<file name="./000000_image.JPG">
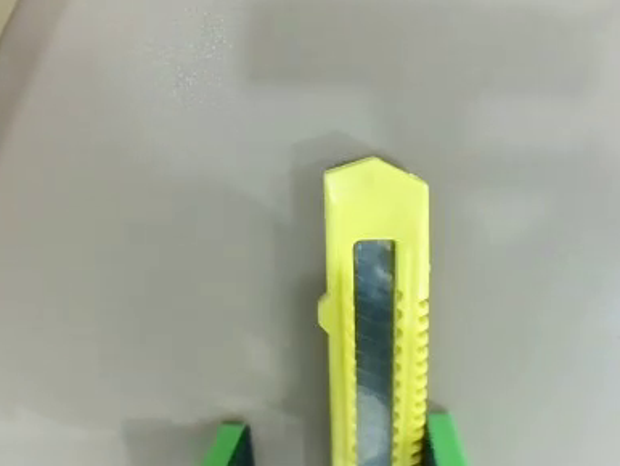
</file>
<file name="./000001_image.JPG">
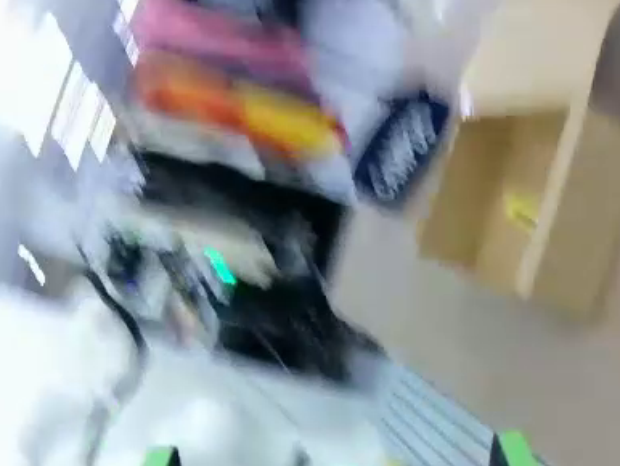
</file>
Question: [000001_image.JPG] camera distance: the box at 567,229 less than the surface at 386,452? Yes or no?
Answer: Yes

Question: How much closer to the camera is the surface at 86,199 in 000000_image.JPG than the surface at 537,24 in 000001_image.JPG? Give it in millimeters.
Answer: 459 mm

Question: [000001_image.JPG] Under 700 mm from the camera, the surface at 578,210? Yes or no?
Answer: Yes

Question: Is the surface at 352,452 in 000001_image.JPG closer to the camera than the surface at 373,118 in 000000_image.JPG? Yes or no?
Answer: No

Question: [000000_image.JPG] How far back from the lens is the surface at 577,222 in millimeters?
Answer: 133 mm

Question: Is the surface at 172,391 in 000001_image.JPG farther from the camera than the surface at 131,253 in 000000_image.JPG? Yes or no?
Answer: Yes

